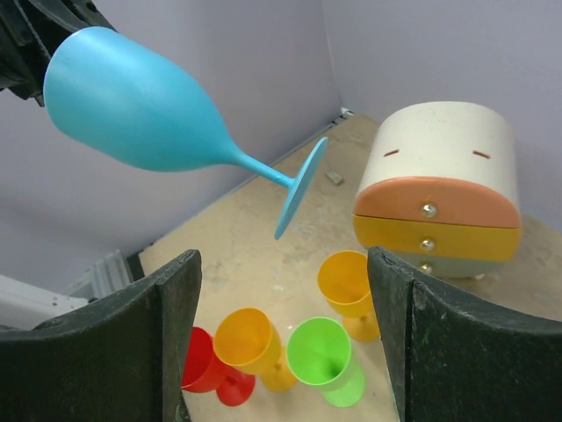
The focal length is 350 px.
Prompt: Let me know the depth of the surface at <21, 317>. (in mm)
Response: Roughly 513 millimetres

Prompt: So how far away from us is the surface at <22, 207> in this picture (mm)?
Response: Roughly 708 millimetres

Prompt: What's the depth of the surface at <56, 58> in this frame (mm)?
Response: Roughly 202 millimetres

Prompt: How far back from the lens is the surface at <185, 167> (mm)?
Response: Roughly 231 millimetres

Prompt: What depth does the camera see the surface at <390, 192> at (mm)?
Response: Roughly 466 millimetres

Prompt: How far does the surface at <542, 307> lie from the point of view of this shot (mm)?
Response: Roughly 529 millimetres

Prompt: In this picture, how far from the camera is the surface at <131, 354> (mm)?
Response: Roughly 81 millimetres

Prompt: how far apart the surface at <185, 167> and the surface at <542, 307>
(in mm)
Response: Roughly 579 millimetres

